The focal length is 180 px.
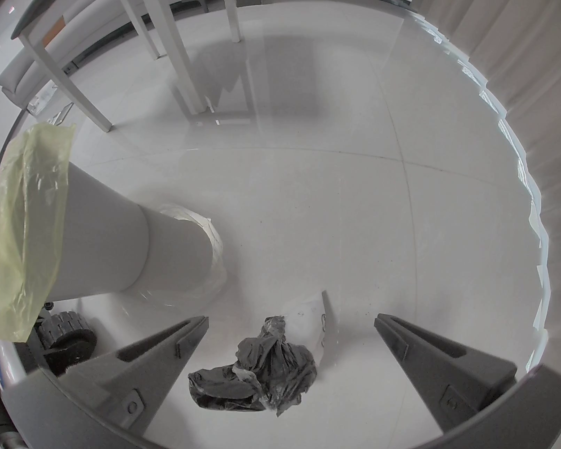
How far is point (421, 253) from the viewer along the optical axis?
0.881 ft

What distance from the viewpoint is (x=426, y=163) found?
312mm

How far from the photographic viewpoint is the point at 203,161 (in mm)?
323

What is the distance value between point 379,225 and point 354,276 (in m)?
0.097

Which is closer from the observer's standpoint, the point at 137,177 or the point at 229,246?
the point at 229,246

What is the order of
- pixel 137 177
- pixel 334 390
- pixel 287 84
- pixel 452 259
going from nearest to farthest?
pixel 334 390, pixel 452 259, pixel 137 177, pixel 287 84

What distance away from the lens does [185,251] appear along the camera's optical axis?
283mm

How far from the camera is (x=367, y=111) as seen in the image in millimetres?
347

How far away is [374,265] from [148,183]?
451mm

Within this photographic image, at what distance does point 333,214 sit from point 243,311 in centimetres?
21.1

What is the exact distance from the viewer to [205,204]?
0.301m

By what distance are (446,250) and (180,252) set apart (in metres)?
0.493

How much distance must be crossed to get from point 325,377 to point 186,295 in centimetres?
26.1

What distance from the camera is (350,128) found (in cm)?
33.3

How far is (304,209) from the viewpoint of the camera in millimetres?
293

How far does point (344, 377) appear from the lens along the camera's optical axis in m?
0.225

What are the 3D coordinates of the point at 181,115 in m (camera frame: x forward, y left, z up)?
(0.359, 0.235, 0.256)

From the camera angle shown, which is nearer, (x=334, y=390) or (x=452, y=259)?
(x=334, y=390)

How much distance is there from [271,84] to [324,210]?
13.30 inches

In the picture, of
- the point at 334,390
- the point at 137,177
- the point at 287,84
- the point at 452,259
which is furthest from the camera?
the point at 287,84

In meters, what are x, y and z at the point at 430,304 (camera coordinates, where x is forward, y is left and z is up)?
(0.245, -0.271, -0.144)

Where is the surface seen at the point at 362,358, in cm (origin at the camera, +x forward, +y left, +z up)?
(23.2, -13.1, -21.6)
